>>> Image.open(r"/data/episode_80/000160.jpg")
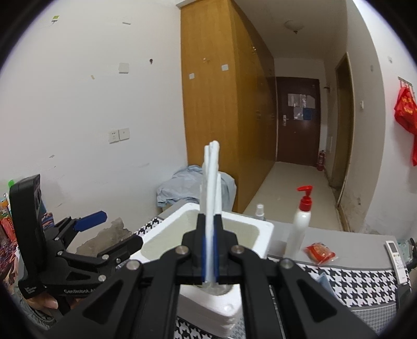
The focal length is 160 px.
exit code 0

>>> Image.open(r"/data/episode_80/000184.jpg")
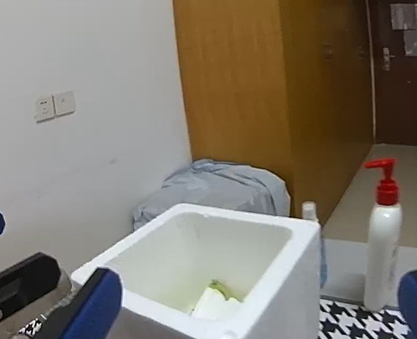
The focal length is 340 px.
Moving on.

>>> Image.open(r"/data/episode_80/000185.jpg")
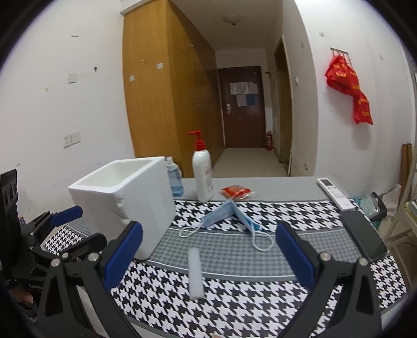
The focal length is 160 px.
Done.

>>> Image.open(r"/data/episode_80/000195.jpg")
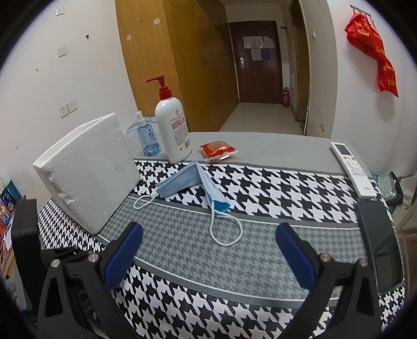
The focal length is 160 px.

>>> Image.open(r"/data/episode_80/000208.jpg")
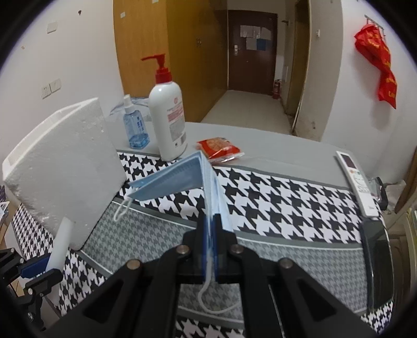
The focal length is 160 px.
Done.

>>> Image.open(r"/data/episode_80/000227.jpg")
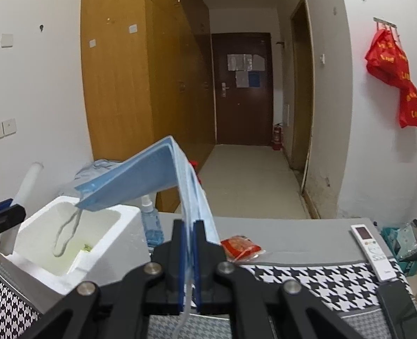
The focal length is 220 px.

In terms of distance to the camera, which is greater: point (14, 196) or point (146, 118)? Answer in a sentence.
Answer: From the camera's viewpoint, the farther of point (14, 196) and point (146, 118) is point (146, 118).
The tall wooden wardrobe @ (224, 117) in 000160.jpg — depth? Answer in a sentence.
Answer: The z-distance from the camera to the tall wooden wardrobe @ (224, 117) in 000160.jpg is 132.9 cm.
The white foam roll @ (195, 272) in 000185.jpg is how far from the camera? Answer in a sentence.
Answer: The depth at the white foam roll @ (195, 272) in 000185.jpg is 23.1 cm.
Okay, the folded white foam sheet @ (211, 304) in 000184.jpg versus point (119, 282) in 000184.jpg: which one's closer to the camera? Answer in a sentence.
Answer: Of the folded white foam sheet @ (211, 304) in 000184.jpg and point (119, 282) in 000184.jpg, the lower depth value goes to point (119, 282) in 000184.jpg.
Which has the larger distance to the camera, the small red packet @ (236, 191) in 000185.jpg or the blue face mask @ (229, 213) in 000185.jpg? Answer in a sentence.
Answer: As for the small red packet @ (236, 191) in 000185.jpg and the blue face mask @ (229, 213) in 000185.jpg, the farther away is the small red packet.
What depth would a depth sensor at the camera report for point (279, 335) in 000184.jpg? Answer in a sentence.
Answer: Looking through the camera, point (279, 335) in 000184.jpg is about 23.2 cm away.
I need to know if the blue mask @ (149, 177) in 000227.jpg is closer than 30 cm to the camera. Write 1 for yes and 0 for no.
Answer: 1
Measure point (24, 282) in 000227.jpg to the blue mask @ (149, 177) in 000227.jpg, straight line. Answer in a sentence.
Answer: As the crow flies, point (24, 282) in 000227.jpg to the blue mask @ (149, 177) in 000227.jpg is 23.7 cm.
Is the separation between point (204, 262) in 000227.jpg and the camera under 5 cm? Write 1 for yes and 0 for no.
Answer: 0
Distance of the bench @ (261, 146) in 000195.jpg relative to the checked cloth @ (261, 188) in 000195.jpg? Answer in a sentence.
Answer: Measured point to point, the checked cloth @ (261, 188) in 000195.jpg and the bench @ (261, 146) in 000195.jpg are 14.4 cm apart.
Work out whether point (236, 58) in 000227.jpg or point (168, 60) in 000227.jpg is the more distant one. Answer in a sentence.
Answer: Given point (236, 58) in 000227.jpg and point (168, 60) in 000227.jpg, the farther one from the lens is point (236, 58) in 000227.jpg.
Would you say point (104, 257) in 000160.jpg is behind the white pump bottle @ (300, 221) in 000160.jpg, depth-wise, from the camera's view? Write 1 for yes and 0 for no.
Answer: 0
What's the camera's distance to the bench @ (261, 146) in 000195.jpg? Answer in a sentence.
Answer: Relative to the camera, the bench @ (261, 146) in 000195.jpg sits at a depth of 36.4 cm.
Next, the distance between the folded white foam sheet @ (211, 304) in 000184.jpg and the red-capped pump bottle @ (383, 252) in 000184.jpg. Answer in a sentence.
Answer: The distance separating the folded white foam sheet @ (211, 304) in 000184.jpg and the red-capped pump bottle @ (383, 252) in 000184.jpg is roughly 20.8 cm.
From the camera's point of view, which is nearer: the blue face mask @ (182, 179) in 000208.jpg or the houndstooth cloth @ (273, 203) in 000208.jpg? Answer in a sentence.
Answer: Between the blue face mask @ (182, 179) in 000208.jpg and the houndstooth cloth @ (273, 203) in 000208.jpg, the one more in the foreground is the blue face mask.
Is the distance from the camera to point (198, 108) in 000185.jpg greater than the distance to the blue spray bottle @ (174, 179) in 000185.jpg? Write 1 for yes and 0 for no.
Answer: 1
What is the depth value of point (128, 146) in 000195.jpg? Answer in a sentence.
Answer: In camera coordinates, point (128, 146) in 000195.jpg has a depth of 51.2 cm.
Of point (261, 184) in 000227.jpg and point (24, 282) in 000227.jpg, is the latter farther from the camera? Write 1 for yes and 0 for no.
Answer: 0
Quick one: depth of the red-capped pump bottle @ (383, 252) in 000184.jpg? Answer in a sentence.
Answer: Seen from the camera, the red-capped pump bottle @ (383, 252) in 000184.jpg lies at a depth of 33.4 cm.
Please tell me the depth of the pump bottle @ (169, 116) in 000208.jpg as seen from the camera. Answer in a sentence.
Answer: The pump bottle @ (169, 116) in 000208.jpg sits 24.4 cm from the camera.
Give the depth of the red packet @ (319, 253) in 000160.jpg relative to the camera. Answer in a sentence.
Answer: The depth of the red packet @ (319, 253) in 000160.jpg is 29.9 cm.
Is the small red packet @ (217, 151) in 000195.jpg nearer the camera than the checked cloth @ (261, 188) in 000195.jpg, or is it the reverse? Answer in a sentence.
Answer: Of the small red packet @ (217, 151) in 000195.jpg and the checked cloth @ (261, 188) in 000195.jpg, the shallower in depth is the checked cloth.
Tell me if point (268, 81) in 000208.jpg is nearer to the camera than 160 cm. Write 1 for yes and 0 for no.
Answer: 0
